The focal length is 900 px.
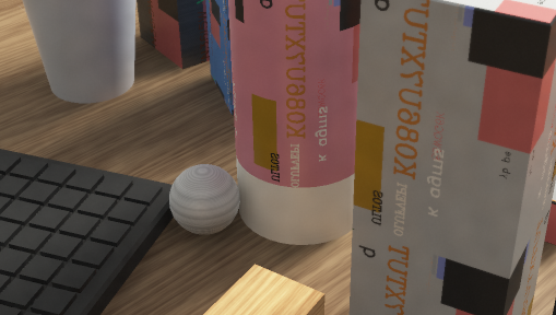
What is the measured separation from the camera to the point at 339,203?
0.501 meters

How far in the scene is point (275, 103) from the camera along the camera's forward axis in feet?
1.514

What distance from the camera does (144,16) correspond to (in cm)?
70.7

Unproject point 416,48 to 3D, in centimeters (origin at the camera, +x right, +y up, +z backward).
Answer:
(5.2, 4.1, -33.4)

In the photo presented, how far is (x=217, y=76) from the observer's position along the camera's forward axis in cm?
65.0

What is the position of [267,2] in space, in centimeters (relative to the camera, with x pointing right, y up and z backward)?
(-0.5, 7.4, -43.2)

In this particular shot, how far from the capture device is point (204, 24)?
0.675 metres

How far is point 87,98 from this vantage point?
641 millimetres

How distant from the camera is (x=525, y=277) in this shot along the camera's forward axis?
1.340 ft

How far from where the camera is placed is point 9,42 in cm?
72.4

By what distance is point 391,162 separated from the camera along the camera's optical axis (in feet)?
1.205
